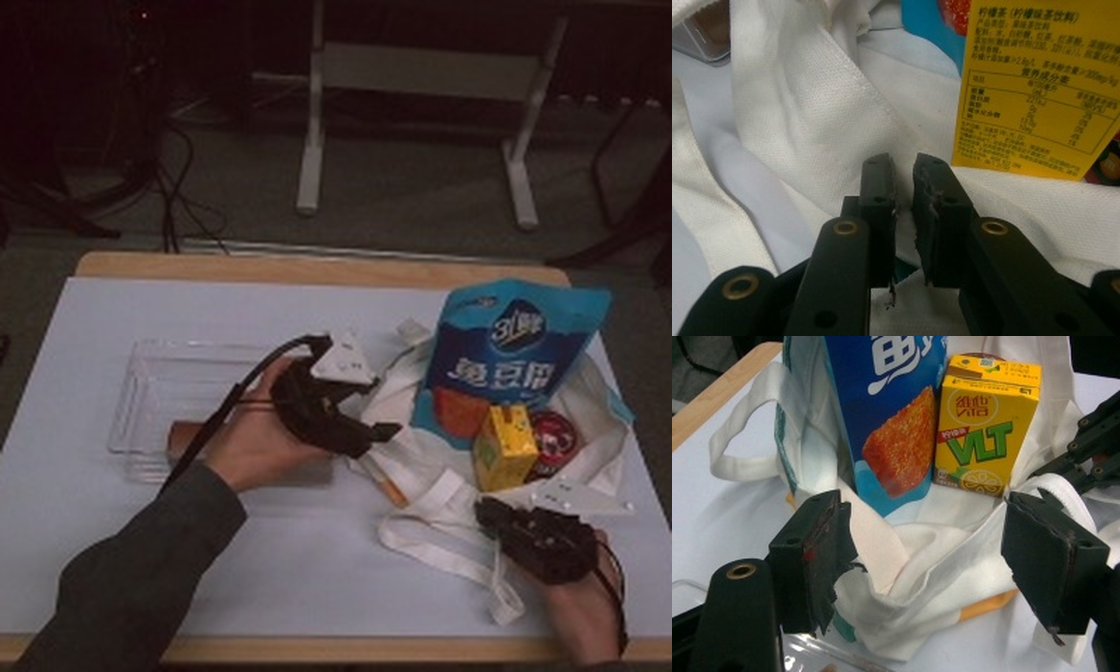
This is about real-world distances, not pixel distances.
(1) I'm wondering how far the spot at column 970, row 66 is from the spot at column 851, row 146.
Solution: 42 millimetres
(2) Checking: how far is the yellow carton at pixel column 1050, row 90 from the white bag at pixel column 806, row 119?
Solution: 72 millimetres
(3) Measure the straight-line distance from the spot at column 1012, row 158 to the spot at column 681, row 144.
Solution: 135 millimetres
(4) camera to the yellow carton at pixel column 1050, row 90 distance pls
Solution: 83 millimetres
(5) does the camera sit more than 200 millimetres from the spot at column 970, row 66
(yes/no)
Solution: no
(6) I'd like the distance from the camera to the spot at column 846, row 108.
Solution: 96 millimetres
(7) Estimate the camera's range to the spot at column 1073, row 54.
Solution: 74 millimetres
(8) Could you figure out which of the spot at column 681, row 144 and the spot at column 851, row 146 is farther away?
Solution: the spot at column 681, row 144
